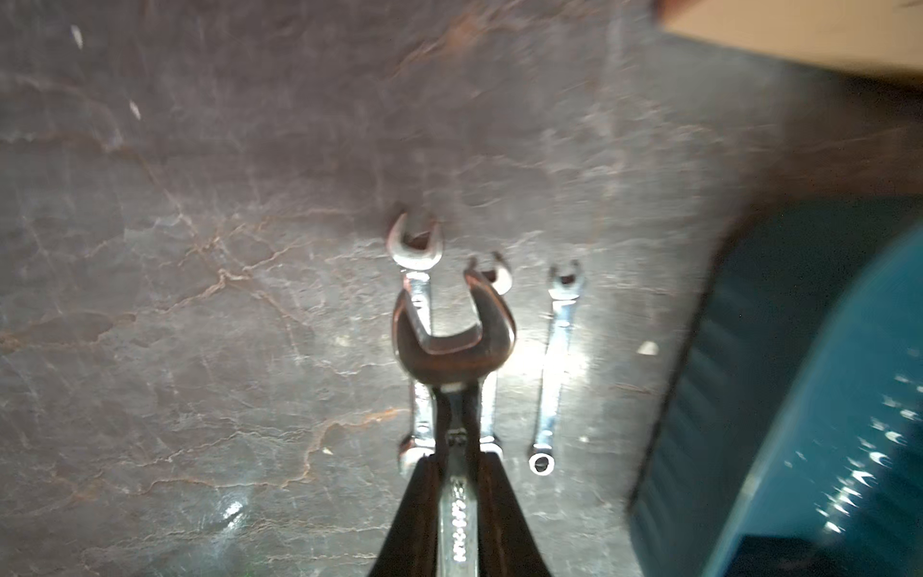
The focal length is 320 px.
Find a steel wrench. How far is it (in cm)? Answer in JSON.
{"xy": [565, 289], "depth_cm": 16.5}
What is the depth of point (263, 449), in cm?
19.4
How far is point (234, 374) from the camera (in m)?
0.178
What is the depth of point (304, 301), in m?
0.166
